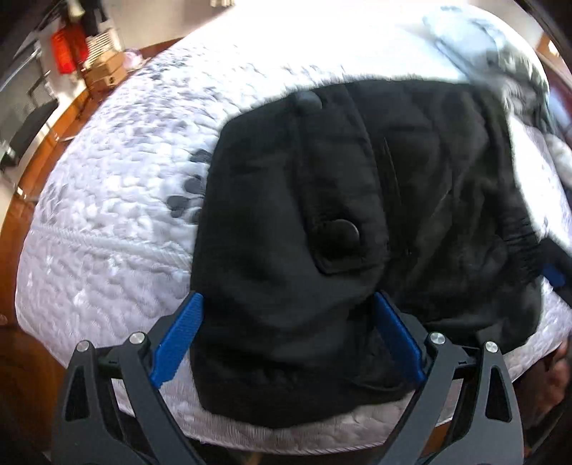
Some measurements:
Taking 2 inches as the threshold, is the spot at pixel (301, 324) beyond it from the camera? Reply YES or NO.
YES
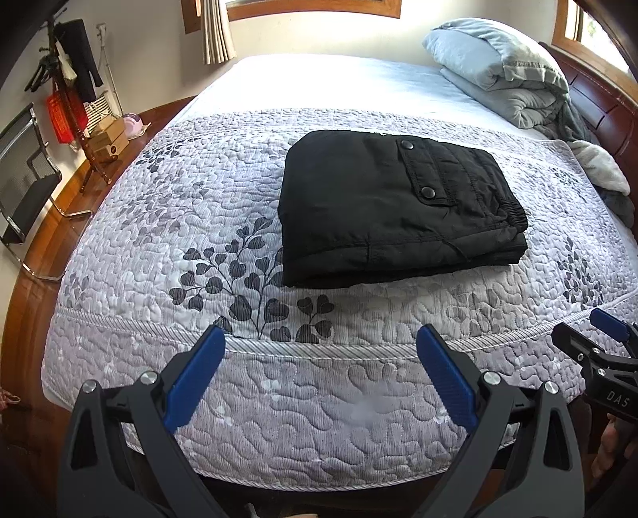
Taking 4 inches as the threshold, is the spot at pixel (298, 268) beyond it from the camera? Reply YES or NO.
YES
